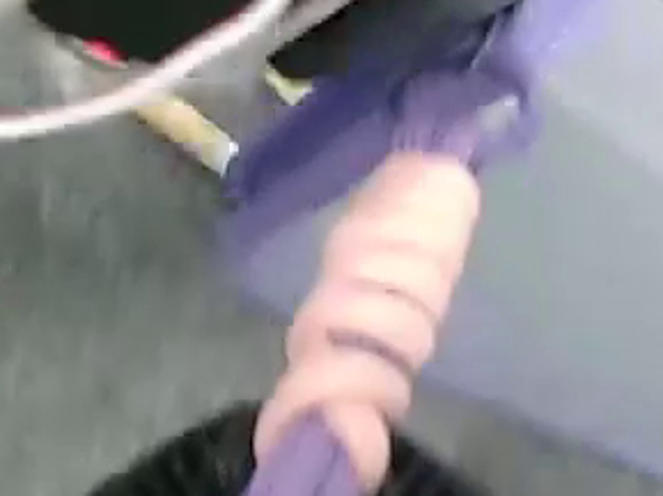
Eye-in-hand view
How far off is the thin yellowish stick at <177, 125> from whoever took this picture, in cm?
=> Depth: 30.7 centimetres.
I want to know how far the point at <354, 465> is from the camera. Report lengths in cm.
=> I'd estimate 11.2 centimetres.
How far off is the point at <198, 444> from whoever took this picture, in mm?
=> I'd say 121 millimetres.
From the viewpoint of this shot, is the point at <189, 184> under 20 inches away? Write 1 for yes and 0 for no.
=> 1
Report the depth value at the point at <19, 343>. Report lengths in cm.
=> 27.8 centimetres, roughly.
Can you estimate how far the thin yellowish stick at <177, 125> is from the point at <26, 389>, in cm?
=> My estimate is 8.7 centimetres.
